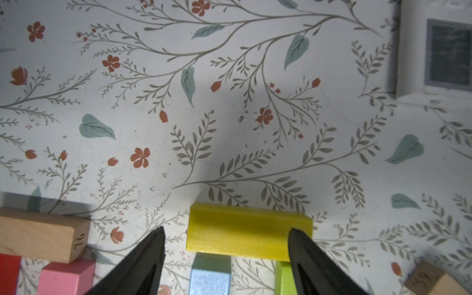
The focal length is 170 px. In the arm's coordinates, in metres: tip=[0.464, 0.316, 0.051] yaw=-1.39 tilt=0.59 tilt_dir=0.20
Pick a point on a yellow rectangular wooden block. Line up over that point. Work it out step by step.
Yellow rectangular wooden block: at (249, 230)
Spot straight below the gripper: (230, 224)
Offset right in the image: about 0.013 m
Offset up in the image: about -0.004 m
Image right, in the arm's axes = (cos(yaw), sin(yaw)) = (cos(-1.39), sin(-1.39)) = (0.180, -0.984)
Image up, in the arm's axes = (-sin(yaw), cos(yaw)) = (0.984, 0.180)
Move = offset right * image right + offset up * image up = 0.013 * (0.180, -0.984) + (-0.004) * (0.984, 0.180) = (-0.002, -0.014) m
Target = tip + move = (0.464, 0.316) + (-0.002, -0.014) = (0.462, 0.302) m
Distance to move = sqrt((-0.002)^2 + (-0.014)^2) = 0.014 m
Lined up already (within 0.02 m)? 0.014 < 0.02, so yes
